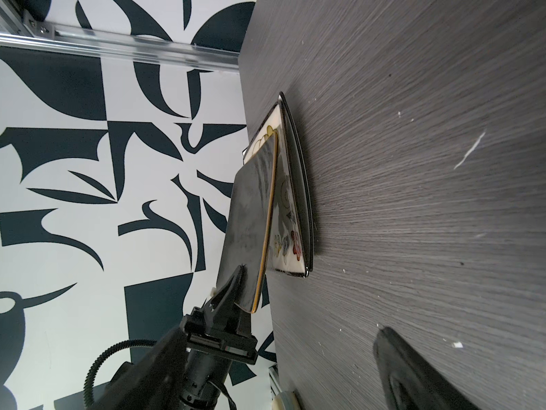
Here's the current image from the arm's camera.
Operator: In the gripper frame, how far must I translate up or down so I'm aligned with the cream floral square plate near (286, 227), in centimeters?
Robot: 9 down
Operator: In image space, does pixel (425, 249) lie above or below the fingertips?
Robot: above
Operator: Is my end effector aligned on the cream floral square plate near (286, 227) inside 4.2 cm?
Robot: no
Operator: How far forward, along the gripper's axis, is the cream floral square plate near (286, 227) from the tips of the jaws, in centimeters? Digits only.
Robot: 22
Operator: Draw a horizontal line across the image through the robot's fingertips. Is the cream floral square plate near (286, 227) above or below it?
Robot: above
